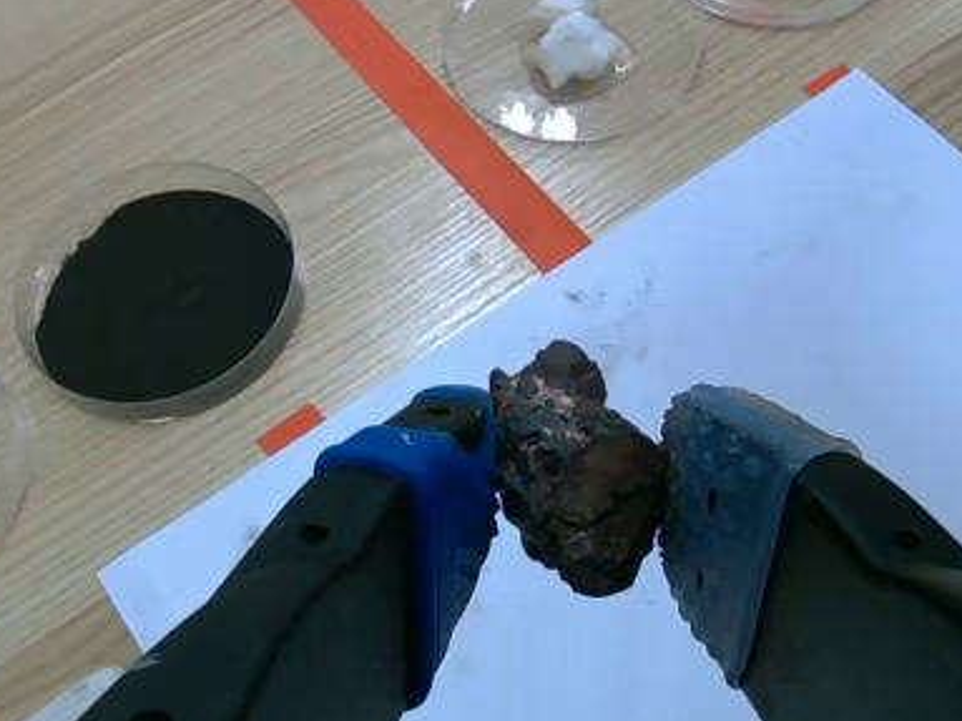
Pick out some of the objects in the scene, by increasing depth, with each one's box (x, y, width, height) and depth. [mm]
1. black powder: [35, 191, 259, 211]; 310 mm
2. white cotton ball: [530, 13, 93, 77]; 333 mm

